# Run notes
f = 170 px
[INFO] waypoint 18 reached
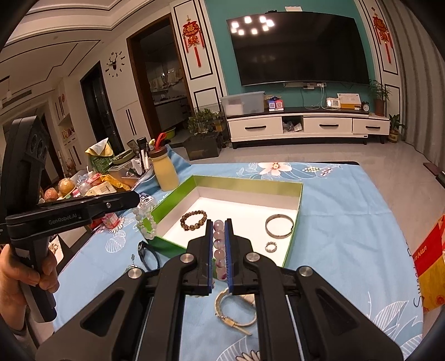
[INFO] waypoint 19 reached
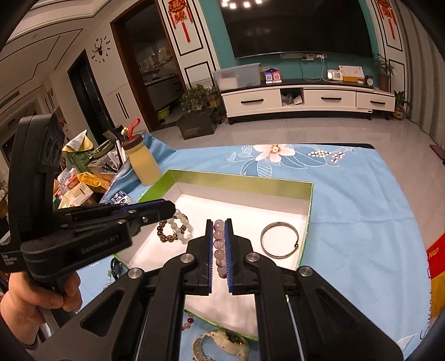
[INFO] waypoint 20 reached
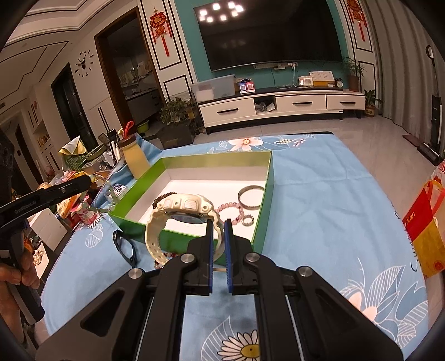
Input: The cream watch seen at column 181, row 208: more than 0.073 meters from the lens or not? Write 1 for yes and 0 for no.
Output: 1
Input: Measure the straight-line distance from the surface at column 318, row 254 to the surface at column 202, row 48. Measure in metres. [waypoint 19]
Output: Roughly 2.16 meters in a straight line.
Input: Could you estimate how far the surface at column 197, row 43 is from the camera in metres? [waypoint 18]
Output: About 1.65 meters from the camera.
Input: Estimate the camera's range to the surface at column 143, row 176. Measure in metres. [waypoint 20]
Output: It's roughly 0.37 meters from the lens.
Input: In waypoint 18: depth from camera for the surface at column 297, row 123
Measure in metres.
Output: The surface at column 297, row 123 sits about 1.74 meters away.
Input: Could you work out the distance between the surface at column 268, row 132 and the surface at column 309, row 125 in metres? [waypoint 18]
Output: About 0.47 meters, straight-line.
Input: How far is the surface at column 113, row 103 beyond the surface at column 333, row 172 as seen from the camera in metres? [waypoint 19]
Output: 2.04 meters behind.
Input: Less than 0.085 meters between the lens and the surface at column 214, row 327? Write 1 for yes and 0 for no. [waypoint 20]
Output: 0
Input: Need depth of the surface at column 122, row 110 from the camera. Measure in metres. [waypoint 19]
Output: It's 2.43 meters away.
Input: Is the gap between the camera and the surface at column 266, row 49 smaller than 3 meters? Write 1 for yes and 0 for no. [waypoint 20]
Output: 1
